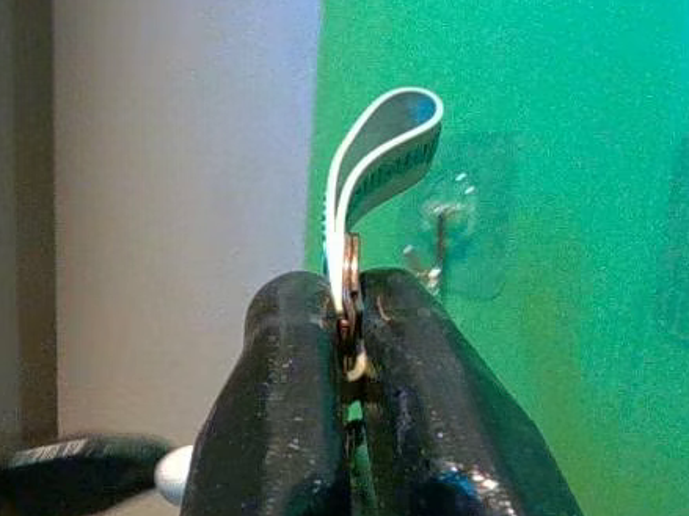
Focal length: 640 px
I need to know if pixel (277,212) is closer than 50 centimetres to the camera.
A) No
B) Yes
B) Yes
Now determine: pixel (302,301) or pixel (388,8), which is farther from the camera?
A) pixel (388,8)
B) pixel (302,301)
A) pixel (388,8)
How much is the distance from pixel (557,270) to pixel (568,388)?
A) 3.3 centimetres
B) 7.0 centimetres
C) 1.6 centimetres
D) 14.7 centimetres
A) 3.3 centimetres
What distance separates pixel (568,388) from the camera?
A) 18.6 centimetres
B) 12.9 centimetres
A) 18.6 centimetres
Please estimate how far pixel (388,8) lies from pixel (277,212).
A) 13.4 centimetres
B) 26.1 centimetres
C) 6.9 centimetres
D) 50.8 centimetres
A) 13.4 centimetres
Need depth of pixel (333,358) from the camera.
A) 14.8 centimetres
B) 29.2 centimetres
C) 3.8 centimetres
D) 7.5 centimetres
D) 7.5 centimetres
Camera distance of pixel (454,265)?
A) 22.5 centimetres
B) 11.5 centimetres
A) 22.5 centimetres
